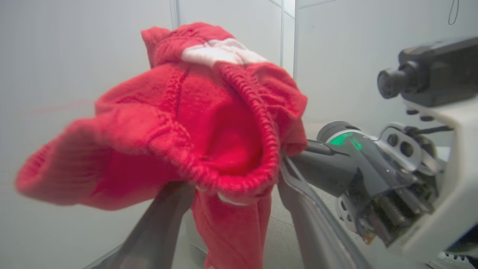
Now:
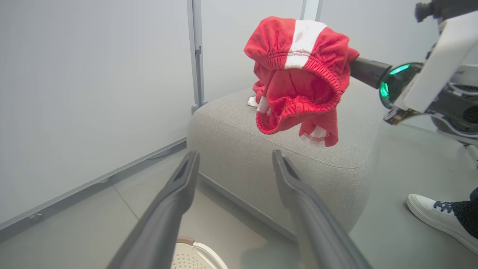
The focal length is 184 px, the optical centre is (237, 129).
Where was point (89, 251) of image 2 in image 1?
out of view
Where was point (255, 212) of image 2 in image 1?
out of view
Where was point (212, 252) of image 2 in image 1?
out of view
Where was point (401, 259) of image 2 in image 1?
out of view
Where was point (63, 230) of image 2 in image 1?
out of view
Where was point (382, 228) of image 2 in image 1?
out of view
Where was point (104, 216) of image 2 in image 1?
out of view
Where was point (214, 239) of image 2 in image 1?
out of view
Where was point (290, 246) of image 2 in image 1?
out of view
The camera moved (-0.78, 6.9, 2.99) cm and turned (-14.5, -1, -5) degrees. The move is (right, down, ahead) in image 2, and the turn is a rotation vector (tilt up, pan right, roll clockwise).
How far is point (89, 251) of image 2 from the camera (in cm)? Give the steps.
In image 1: out of view, so can't triangulate
Depth ≈ 49.7 cm
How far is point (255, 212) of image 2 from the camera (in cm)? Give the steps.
In image 1: out of view, so can't triangulate
Depth ≈ 54.0 cm
